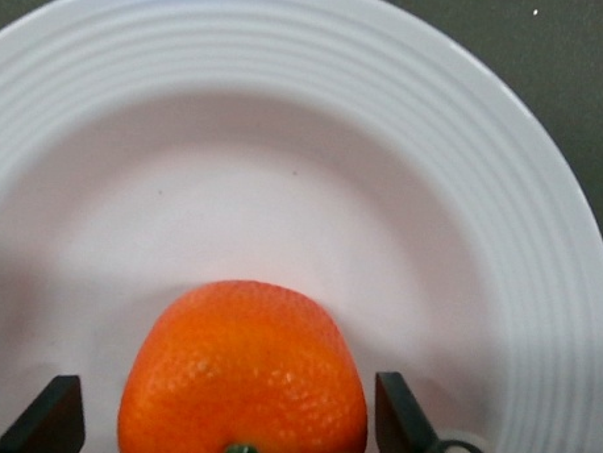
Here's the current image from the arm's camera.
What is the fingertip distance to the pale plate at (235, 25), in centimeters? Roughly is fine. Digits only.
12
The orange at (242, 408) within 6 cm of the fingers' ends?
yes
